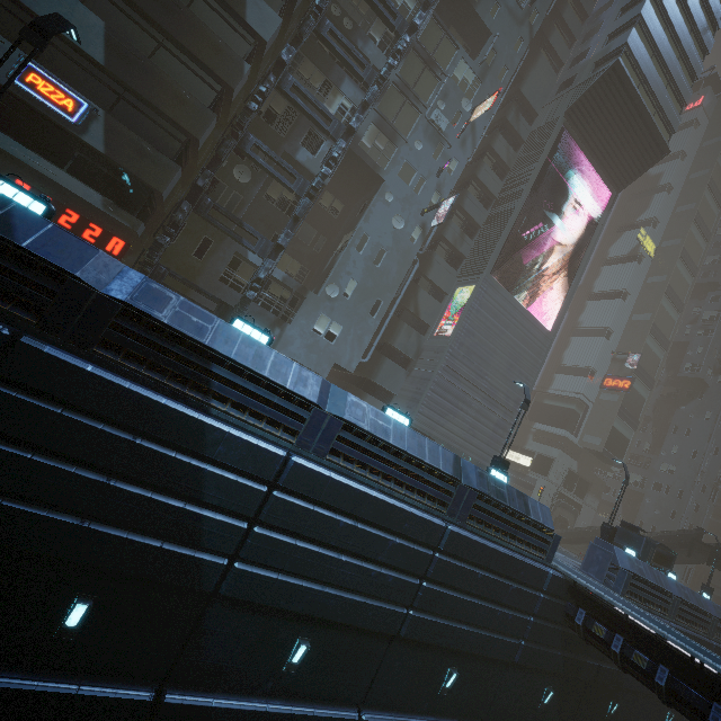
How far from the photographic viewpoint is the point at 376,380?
26250 mm

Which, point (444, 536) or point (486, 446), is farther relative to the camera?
point (486, 446)

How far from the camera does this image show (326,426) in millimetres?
9938

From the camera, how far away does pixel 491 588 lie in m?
12.7

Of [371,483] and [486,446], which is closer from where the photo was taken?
[371,483]

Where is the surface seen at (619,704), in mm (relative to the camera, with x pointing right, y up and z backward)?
(12360, -16453, -17234)

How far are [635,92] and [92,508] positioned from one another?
40.5 metres

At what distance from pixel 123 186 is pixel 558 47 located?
3799cm

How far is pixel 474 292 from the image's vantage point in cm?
2562

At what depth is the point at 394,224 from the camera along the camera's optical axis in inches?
951

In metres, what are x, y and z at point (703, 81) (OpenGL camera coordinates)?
(52.66, 42.80, -55.34)

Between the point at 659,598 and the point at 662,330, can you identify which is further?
the point at 662,330

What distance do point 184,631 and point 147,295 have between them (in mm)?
7881

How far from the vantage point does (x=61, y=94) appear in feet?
45.6

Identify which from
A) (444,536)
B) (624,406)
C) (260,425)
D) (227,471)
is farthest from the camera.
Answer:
(624,406)

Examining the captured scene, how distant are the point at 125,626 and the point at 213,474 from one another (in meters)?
3.71

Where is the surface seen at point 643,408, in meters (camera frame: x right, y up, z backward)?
(37.41, -6.32, -47.59)

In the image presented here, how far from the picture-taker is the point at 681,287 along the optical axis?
4966 centimetres

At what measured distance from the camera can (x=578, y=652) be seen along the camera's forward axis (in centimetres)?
1537

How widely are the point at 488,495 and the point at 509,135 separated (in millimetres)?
30856

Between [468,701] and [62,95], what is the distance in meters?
27.2

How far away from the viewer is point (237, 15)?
54.3ft

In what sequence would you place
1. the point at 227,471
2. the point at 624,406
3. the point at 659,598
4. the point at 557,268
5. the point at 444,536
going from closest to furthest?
the point at 227,471 → the point at 444,536 → the point at 659,598 → the point at 557,268 → the point at 624,406
